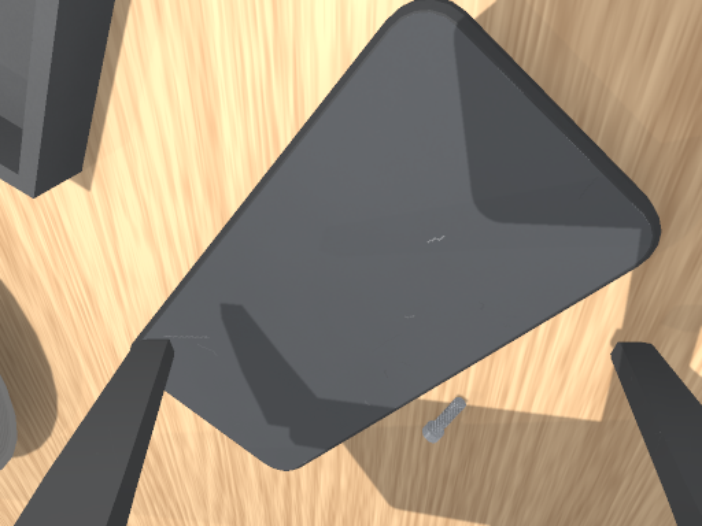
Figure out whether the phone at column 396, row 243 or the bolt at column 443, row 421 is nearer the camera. The phone.
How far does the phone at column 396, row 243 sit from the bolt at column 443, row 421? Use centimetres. 6.7 cm.
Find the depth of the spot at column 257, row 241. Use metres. 0.138 m.
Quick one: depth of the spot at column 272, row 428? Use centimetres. 18.1 cm.
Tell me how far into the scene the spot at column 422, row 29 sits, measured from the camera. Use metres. 0.099 m.
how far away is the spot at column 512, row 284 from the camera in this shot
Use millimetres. 124 mm.
